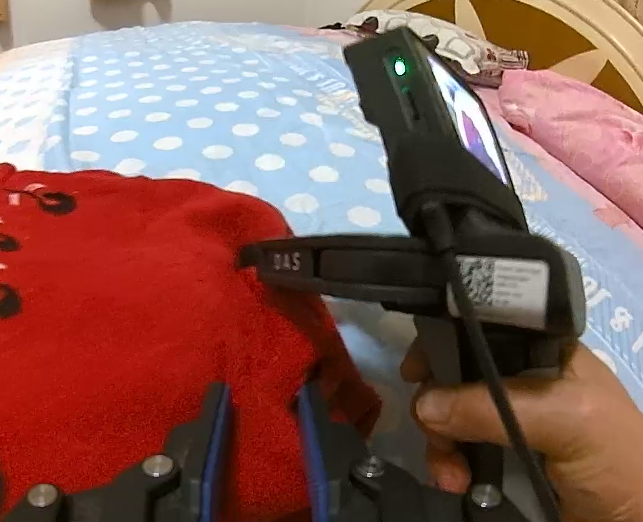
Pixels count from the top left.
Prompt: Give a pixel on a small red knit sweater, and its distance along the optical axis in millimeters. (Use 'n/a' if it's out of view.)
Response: (98, 347), 116mm

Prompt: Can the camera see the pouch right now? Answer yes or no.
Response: no

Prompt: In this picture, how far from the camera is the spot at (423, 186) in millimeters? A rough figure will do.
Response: 106

